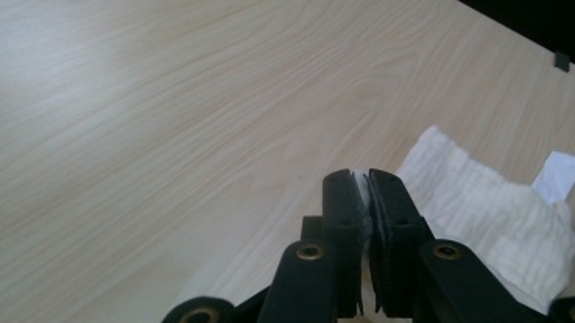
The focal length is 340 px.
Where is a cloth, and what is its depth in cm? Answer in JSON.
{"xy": [483, 211], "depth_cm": 26.2}
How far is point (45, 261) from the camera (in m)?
0.17
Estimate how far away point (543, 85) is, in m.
0.41
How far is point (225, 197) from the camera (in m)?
0.22
